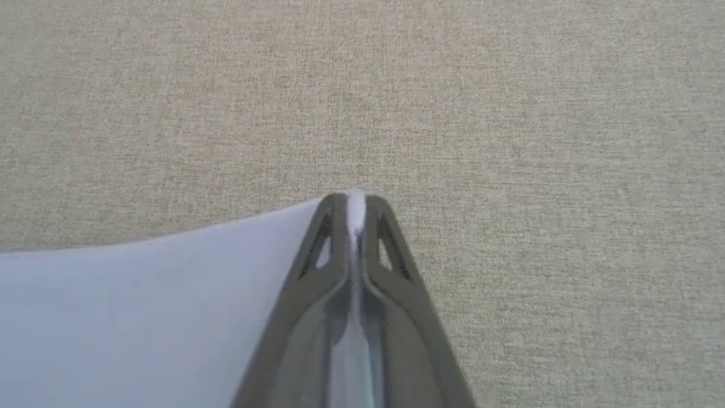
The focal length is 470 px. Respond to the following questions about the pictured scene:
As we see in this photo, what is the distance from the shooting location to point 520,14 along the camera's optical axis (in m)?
0.21

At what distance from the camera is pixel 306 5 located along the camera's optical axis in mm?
221

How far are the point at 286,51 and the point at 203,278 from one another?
10.9cm

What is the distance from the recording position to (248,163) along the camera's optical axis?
0.626 feet

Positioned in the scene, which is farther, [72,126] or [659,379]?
[72,126]

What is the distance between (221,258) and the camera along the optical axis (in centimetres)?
16.9

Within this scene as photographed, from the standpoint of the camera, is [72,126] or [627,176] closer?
[627,176]

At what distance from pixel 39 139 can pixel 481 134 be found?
0.19 metres

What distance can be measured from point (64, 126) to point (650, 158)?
0.811 ft

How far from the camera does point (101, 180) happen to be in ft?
0.63

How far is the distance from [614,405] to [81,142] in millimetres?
228

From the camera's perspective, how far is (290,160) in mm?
190

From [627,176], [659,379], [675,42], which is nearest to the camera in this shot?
[659,379]

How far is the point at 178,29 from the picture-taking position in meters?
0.22

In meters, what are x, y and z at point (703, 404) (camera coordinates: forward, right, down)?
(0.157, 0.108, 0.064)

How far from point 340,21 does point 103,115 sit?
0.385 ft

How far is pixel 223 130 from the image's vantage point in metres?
0.20

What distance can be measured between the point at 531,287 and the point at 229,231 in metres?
0.11

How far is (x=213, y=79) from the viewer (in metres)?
0.21

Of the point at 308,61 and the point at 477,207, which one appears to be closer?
the point at 477,207

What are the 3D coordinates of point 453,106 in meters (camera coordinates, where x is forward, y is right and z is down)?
(0.195, 0.038, -0.041)

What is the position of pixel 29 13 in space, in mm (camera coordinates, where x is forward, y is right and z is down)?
(233, -179, -102)

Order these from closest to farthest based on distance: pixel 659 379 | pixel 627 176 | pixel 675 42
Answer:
pixel 659 379, pixel 627 176, pixel 675 42
